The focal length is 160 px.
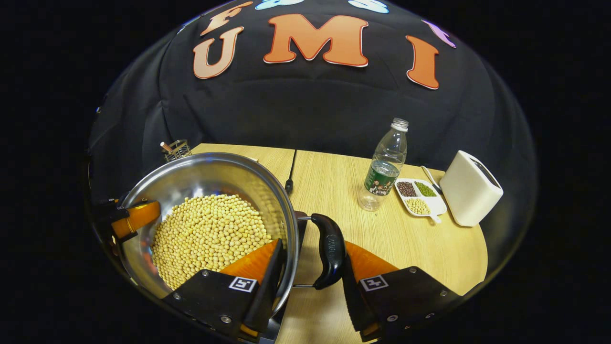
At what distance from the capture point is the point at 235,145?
594 millimetres

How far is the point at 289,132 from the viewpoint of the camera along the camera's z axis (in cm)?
59.3

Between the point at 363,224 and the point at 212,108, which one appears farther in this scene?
the point at 212,108

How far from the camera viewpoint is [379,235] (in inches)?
10.89

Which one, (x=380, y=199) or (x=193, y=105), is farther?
(x=193, y=105)

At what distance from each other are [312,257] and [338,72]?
605 millimetres

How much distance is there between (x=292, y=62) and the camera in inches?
15.46

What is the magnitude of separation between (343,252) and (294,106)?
0.555m

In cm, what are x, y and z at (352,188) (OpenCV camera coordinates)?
(12.5, 3.9, 40.6)

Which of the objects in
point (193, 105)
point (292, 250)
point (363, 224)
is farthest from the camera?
point (193, 105)

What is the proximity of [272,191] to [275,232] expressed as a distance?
0.195 feet

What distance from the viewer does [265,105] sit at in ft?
1.701

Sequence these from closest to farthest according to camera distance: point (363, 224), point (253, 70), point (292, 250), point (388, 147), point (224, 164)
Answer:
1. point (292, 250)
2. point (224, 164)
3. point (388, 147)
4. point (363, 224)
5. point (253, 70)

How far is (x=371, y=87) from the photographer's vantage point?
42.9 cm

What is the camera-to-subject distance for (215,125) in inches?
23.21

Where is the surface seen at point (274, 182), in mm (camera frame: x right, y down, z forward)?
(-35, 8, 160)

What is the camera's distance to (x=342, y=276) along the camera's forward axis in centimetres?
9.5

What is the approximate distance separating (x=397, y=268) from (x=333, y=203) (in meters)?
0.284

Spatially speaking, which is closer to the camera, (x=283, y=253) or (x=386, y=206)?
(x=283, y=253)

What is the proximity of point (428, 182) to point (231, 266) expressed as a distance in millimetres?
616

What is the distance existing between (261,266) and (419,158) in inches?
29.94

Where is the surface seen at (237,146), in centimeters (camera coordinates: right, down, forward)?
(-28.9, -13.8, 58.6)

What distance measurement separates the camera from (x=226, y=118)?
560mm
